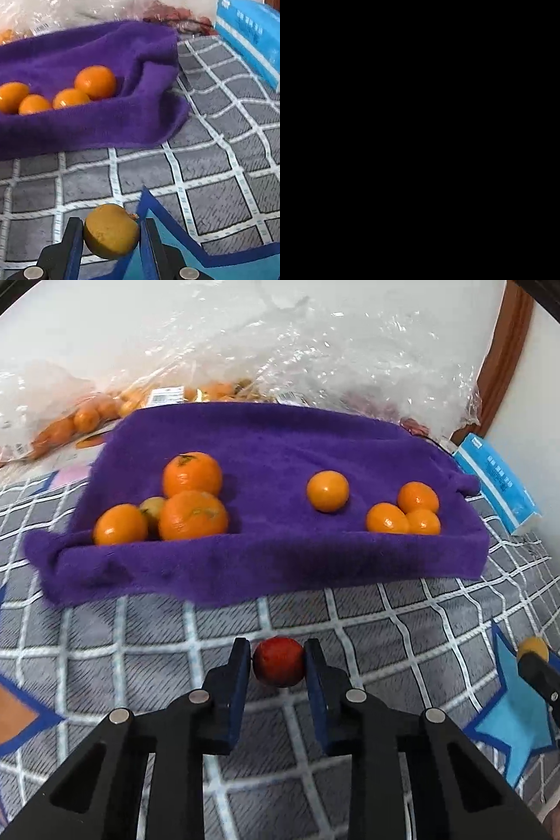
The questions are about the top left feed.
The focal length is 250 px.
Taking depth into account, what's the distance between the yellowish fruit at x=111, y=236 and the surface at x=85, y=93 in centimeters?
About 15.9 cm
what is distance of the blue tissue pack at x=270, y=43 to the camera
Measure in centimeters.
About 23.0 cm
How far is the surface at x=21, y=57 away from the blue tissue pack at x=270, y=43 in centimeters?
About 33.5 cm
What's the camera's distance to the yellowish fruit at x=111, y=236 in centimeters?
About 10.6 cm
The surface at x=21, y=57 is how far from the camera in centimeters?
About 34.0 cm
Does the surface at x=85, y=93 appear closer to the camera than the surface at x=20, y=224 in this picture? True or false?
False
